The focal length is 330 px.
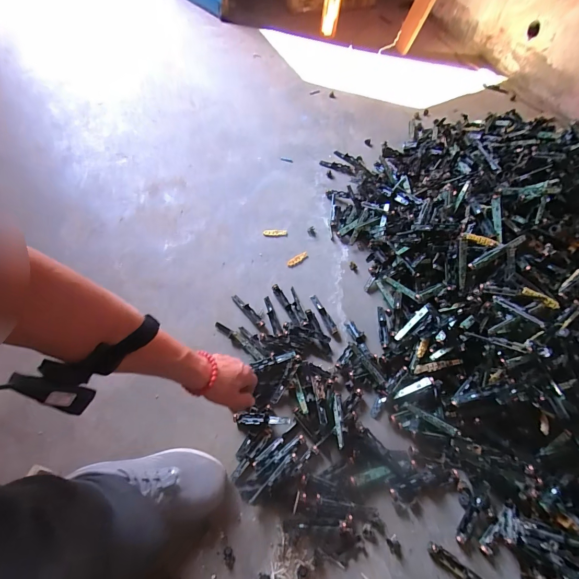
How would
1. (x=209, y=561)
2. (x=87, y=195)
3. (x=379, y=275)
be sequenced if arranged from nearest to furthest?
(x=209, y=561) → (x=379, y=275) → (x=87, y=195)

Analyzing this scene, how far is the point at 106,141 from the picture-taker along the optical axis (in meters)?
1.015

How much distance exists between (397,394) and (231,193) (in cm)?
66.1

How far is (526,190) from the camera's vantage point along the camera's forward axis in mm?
640

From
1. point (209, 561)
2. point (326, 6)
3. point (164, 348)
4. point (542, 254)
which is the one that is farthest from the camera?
point (326, 6)

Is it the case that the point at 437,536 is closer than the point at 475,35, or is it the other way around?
the point at 437,536

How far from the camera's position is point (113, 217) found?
84.4 cm

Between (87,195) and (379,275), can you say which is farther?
(87,195)

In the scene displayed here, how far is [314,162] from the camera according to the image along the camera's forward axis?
38.95 inches

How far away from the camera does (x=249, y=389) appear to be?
1.635ft

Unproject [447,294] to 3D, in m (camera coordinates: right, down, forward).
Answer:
(0.323, 0.011, 0.670)

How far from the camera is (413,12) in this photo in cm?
102.2

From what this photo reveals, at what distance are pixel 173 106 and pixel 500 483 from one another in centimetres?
144.2

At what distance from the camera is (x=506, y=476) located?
0.554m

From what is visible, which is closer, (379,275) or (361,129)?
(379,275)

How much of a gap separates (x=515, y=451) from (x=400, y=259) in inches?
16.28

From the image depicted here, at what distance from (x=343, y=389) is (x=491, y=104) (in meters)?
1.013

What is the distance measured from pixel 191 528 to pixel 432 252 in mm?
661

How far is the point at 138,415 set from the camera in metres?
0.629

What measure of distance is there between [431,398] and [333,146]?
29.94 inches

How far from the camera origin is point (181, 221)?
85.4cm

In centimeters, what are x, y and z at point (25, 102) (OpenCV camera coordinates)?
(-93.2, -66.1, 115.4)

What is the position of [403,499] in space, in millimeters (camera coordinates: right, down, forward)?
(195, 358, 558)
